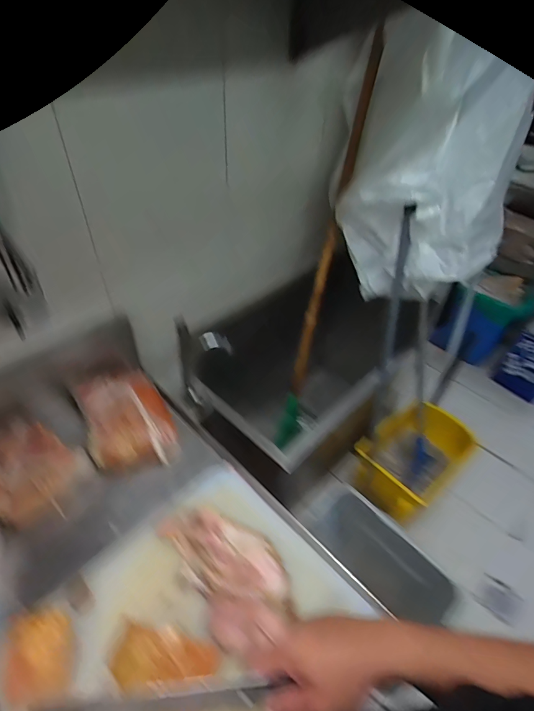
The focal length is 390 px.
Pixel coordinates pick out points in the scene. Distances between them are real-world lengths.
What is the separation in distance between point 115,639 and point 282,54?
1.018m

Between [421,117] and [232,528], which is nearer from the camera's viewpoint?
[232,528]

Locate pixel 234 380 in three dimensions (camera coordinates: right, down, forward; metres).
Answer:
(-0.128, 0.098, 1.519)

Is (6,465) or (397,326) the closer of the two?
(6,465)

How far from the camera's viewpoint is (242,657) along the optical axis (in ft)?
1.545

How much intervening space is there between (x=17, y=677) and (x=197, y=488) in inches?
11.96

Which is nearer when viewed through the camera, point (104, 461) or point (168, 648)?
point (168, 648)

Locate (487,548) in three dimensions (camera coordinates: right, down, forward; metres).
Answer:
(0.778, 0.682, 1.368)

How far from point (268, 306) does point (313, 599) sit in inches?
35.96

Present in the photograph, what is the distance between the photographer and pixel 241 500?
637 millimetres

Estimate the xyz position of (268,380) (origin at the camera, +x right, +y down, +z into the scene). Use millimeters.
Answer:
(6, 95, 1471)

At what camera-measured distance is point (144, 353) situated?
0.818 m

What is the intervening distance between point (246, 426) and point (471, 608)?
97.1cm

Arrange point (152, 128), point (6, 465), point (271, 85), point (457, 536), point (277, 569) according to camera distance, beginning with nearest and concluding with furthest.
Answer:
point (277, 569), point (6, 465), point (271, 85), point (152, 128), point (457, 536)

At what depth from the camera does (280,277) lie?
4.017 ft

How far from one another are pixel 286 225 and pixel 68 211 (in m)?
0.635

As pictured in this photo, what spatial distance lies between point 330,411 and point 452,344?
89.3cm

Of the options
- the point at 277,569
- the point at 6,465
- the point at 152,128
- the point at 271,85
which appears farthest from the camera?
the point at 152,128

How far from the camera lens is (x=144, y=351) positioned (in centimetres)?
81.7

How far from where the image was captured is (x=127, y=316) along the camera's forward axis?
76.4cm

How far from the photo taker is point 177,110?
1.016 metres

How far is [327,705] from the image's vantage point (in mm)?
324

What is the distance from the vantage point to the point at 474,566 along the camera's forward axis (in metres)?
1.327
